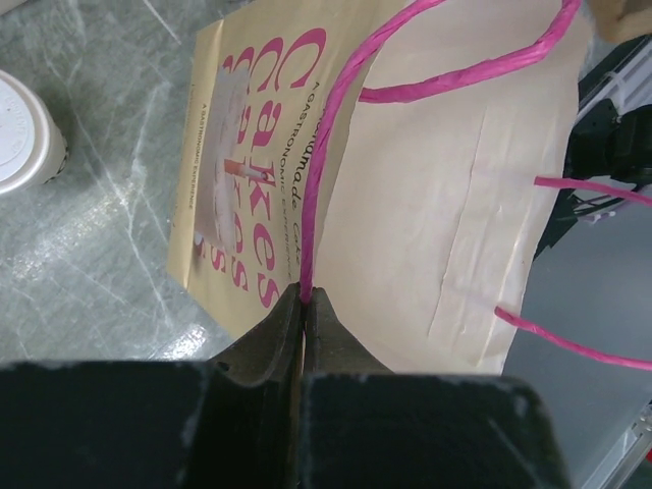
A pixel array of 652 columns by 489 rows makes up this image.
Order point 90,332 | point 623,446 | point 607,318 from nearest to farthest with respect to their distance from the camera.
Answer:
point 90,332 → point 607,318 → point 623,446

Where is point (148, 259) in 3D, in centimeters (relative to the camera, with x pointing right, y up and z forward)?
(-18.1, -1.3, 40.7)

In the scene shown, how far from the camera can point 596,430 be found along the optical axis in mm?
661

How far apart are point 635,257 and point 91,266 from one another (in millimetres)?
784

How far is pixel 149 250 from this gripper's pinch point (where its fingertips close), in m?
0.311

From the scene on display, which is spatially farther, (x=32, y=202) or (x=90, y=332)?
(x=90, y=332)

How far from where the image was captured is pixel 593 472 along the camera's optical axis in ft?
2.192

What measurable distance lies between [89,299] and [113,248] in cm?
5.6

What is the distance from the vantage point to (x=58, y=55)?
364 millimetres

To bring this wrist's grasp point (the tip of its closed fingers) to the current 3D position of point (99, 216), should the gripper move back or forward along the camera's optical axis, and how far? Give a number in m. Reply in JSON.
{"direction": "forward", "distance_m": 0.239}

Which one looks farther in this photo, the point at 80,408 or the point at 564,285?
the point at 564,285

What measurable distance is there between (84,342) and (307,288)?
362 millimetres

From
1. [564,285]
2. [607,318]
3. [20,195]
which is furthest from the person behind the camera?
[607,318]

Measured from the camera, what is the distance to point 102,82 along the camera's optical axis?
0.378m

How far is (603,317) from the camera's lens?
63.6 cm

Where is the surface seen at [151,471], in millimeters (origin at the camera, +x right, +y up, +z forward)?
(-13, -16, 29)

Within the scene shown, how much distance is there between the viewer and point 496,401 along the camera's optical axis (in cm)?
3.2

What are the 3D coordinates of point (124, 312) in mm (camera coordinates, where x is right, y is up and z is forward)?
(-204, -67, 404)

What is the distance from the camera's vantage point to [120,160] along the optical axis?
390 millimetres

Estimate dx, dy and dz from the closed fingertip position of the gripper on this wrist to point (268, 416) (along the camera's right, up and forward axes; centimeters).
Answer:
(-0.2, -0.5, -9.6)

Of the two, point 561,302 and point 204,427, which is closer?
point 204,427

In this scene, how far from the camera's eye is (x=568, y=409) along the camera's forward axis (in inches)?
24.92

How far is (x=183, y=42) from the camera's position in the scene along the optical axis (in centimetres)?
39.8

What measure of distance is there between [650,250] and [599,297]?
13.4 cm

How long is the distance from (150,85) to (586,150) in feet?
1.815

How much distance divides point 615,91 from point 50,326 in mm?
803

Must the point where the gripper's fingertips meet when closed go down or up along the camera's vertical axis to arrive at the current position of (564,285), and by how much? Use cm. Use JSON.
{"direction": "down", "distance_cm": 4.1}
